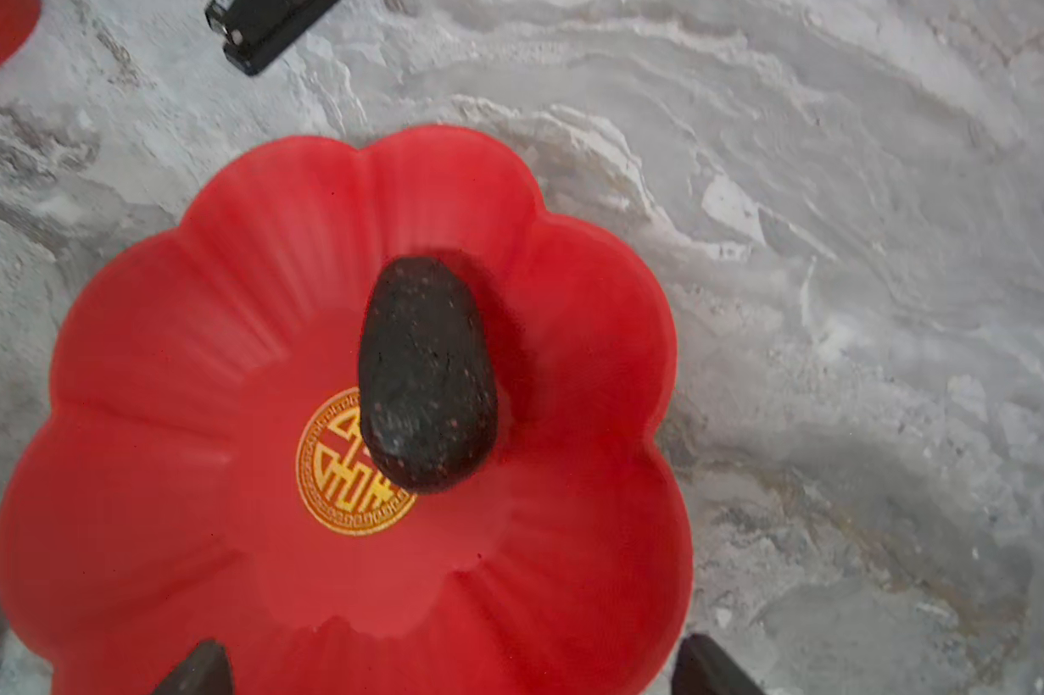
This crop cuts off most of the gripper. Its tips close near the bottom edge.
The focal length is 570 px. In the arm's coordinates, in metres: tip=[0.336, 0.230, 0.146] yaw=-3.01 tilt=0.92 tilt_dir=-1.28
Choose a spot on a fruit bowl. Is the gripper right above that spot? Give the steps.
Fruit bowl: pixel (442, 628)
Spot straight below the gripper: (510, 646)
Error right in the picture ≈ -0.027 m
Error up in the picture ≈ 0.006 m
Picture right, in the arm's axes = (cos(yaw), sin(yaw)) = (cos(-3.01), sin(-3.01)) = (-0.991, -0.131)
Picture up, in the arm's axes = (-sin(yaw), cos(yaw)) = (0.131, -0.991)
Move = error right · picture right + error up · picture up = -0.027 · (-0.991, -0.131) + 0.006 · (0.131, -0.991) = (0.028, -0.002) m
Target = tip + move = (0.336, 0.230) + (0.028, -0.002) = (0.364, 0.228) m
Distance to move = √(0.028² + (-0.002)²) = 0.028 m
Lined up (within 0.02 m)? 0.028 ≥ 0.02, so no
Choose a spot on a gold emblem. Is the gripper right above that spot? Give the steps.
Gold emblem: pixel (351, 497)
Spot straight below the gripper: (510, 646)
Error right in the picture ≈ -0.067 m
Error up in the picture ≈ 0.053 m
Picture right, in the arm's axes = (cos(yaw), sin(yaw)) = (cos(-3.01), sin(-3.01)) = (-0.991, -0.131)
Picture up, in the arm's axes = (-sin(yaw), cos(yaw)) = (0.131, -0.991)
Move = error right · picture right + error up · picture up = -0.067 · (-0.991, -0.131) + 0.053 · (0.131, -0.991) = (0.073, -0.044) m
Target = tip + move = (0.336, 0.230) + (0.073, -0.044) = (0.409, 0.186) m
Distance to move = √(0.073² + (-0.044)²) = 0.085 m
Lined up (within 0.02 m)? 0.085 ≥ 0.02, so no
